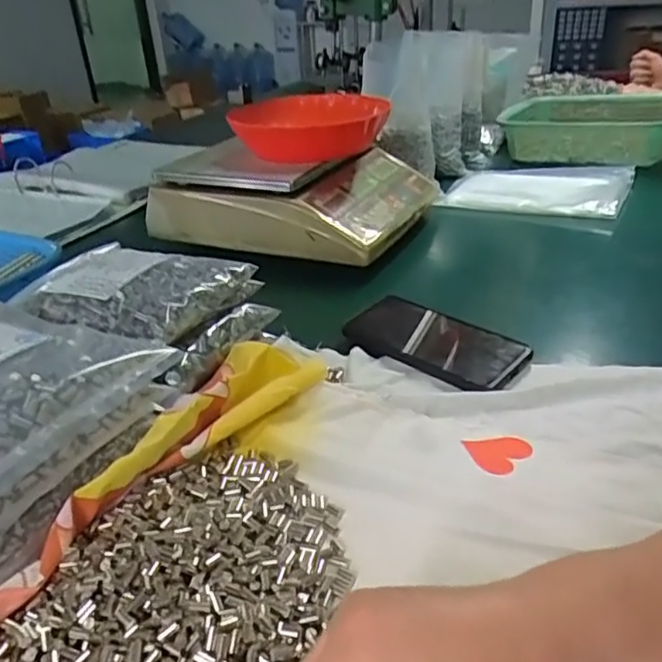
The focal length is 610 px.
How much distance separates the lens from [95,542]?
35.5cm

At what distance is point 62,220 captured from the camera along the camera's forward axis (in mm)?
956

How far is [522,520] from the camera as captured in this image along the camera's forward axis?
38.0cm

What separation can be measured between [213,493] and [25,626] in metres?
0.130

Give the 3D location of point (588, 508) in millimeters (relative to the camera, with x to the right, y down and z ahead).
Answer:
(162, 112, 383)

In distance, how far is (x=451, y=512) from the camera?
0.387m

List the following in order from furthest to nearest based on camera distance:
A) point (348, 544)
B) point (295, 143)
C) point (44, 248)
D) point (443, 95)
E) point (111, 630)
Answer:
point (443, 95) → point (295, 143) → point (44, 248) → point (348, 544) → point (111, 630)

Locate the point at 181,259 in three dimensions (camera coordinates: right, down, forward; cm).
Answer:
(-12.9, -6.2, 52.6)

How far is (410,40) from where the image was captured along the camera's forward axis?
2.891 ft

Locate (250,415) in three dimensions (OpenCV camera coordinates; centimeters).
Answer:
(-6.0, 6.3, 45.4)

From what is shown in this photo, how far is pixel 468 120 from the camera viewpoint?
1.073 meters

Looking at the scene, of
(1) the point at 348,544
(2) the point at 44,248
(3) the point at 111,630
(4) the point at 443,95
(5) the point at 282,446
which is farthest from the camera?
(4) the point at 443,95

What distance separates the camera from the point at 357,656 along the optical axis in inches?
8.05

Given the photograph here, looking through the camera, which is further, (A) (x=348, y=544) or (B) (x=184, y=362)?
(B) (x=184, y=362)

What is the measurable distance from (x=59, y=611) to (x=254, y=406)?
184 millimetres

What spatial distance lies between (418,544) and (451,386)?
16.5 cm

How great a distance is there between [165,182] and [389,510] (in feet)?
1.753

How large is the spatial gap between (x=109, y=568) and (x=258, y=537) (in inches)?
3.37

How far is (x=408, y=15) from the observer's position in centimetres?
164.3

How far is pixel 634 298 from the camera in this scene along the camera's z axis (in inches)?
24.26

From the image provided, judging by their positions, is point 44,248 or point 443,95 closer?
point 44,248

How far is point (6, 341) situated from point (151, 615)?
19.9 centimetres

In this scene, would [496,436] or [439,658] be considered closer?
[439,658]
